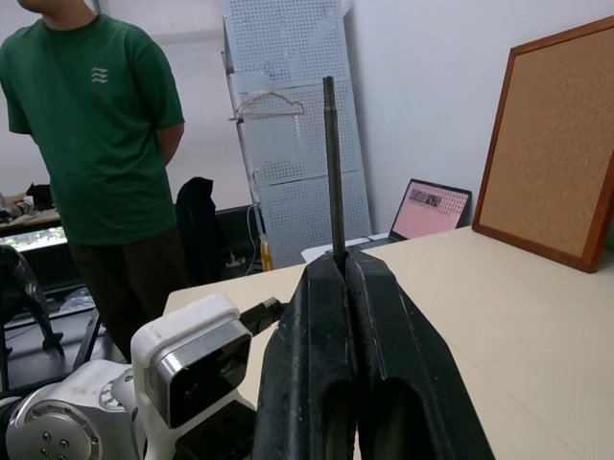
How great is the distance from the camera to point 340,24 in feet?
4.795

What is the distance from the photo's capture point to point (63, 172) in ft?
3.397

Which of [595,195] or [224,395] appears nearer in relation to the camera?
[224,395]

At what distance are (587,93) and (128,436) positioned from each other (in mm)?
752

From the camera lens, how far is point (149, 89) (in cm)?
102.2

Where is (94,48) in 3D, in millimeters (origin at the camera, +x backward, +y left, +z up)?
(-957, 535, 465)

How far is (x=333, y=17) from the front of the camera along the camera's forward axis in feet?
4.760

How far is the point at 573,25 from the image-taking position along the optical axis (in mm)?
636

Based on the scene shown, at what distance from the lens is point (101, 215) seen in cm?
108.4

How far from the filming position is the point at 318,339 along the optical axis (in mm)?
64

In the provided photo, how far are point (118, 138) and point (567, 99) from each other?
1.031 meters

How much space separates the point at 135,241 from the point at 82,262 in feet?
0.730

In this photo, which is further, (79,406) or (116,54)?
(116,54)

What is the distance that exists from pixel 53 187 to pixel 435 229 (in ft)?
3.579

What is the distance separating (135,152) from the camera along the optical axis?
1062mm

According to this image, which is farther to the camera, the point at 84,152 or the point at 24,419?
the point at 84,152

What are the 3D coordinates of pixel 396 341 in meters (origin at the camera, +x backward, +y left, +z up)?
(-0.064, -0.016, -0.019)
